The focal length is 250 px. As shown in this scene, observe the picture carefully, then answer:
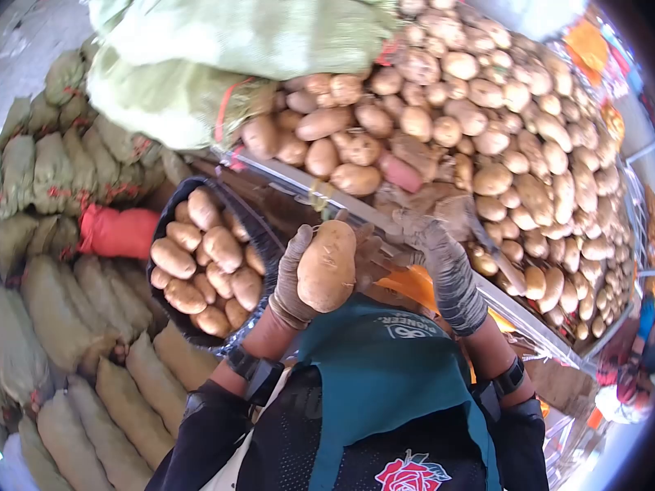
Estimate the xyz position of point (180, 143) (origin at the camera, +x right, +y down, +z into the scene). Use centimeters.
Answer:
(-29.1, -21.1, 41.5)

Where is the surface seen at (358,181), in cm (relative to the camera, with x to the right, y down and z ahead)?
(5.6, -11.0, 42.8)

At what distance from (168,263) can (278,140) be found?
1.347 ft

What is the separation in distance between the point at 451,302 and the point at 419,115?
1.190 ft

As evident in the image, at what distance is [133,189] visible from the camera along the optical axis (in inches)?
47.86

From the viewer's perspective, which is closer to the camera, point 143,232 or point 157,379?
point 157,379

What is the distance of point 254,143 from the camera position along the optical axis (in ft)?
1.357

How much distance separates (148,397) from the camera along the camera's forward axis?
772 millimetres

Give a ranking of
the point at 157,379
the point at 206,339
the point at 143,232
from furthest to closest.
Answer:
the point at 143,232 → the point at 157,379 → the point at 206,339

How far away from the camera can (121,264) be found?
4.386ft

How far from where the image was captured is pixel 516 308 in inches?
15.81

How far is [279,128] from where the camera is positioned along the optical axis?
1.456 feet

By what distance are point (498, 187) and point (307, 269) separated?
1.299 feet

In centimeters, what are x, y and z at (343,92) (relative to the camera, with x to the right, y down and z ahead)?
(3.3, -26.1, 37.2)

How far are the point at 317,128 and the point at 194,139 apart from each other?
23.6cm

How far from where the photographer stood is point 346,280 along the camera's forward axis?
29.0cm

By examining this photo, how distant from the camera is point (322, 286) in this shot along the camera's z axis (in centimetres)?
28.0

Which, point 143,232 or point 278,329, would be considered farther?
point 143,232

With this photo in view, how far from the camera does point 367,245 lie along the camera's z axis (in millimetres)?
344

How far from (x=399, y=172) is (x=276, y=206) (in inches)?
28.30

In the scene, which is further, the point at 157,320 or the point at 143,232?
the point at 157,320

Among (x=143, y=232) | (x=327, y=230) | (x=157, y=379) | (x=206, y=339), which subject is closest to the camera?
(x=327, y=230)

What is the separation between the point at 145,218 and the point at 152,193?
30.9cm
